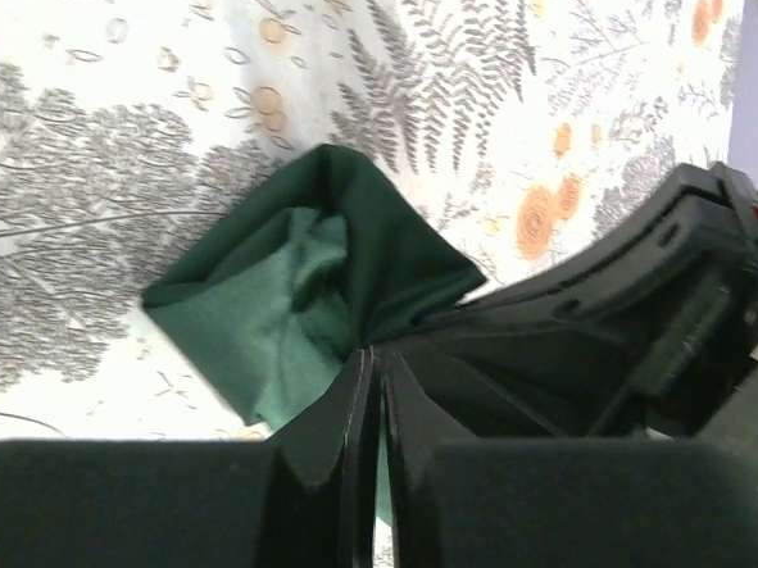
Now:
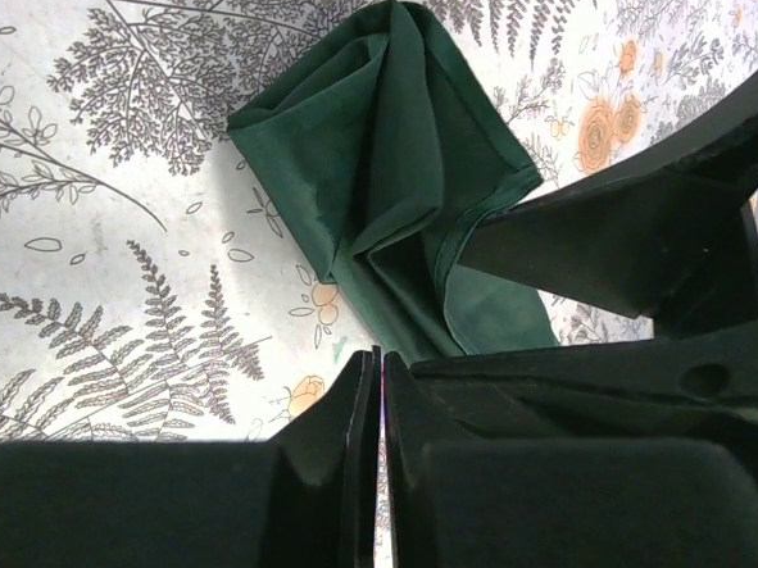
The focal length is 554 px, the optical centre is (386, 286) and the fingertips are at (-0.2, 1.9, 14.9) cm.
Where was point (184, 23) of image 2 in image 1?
[64, 241]
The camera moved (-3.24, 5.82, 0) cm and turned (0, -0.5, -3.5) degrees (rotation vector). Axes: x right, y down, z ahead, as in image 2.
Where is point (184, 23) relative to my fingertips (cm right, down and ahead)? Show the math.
In image 1: (64, 241)
Lens distortion: small
Without the rotation = (64, 241) rotated by (0, 0.5, 3.5) degrees = (74, 222)
Parallax in y = 222 − 23 = 199 px
Pixels from centre = 222 − 286 = -64 px
Depth = (focal length × move down − pixels from centre × move ahead) / parallax = (554 × 5.82 − (-64) × 0) / 199 = (3224.28 − 0) / 199 = 3224.28 / 199 = 16.2 cm
Right of the camera = (x − centre x) × depth / focal length = (184 − 386) × 16.2 / 554 = -5.9 cm
Down from the camera = (y − centre y) × depth / focal length = (23 − 286) × 16.2 / 554 = -7.7 cm
Offset = (right, down, depth) − fingertips = (-5.9, -7.7, 16.2) − (-0.2, 1.9, 14.9) = (-5.7, -9.6, 1.3) cm
Would closing now pinch that exact spot? no
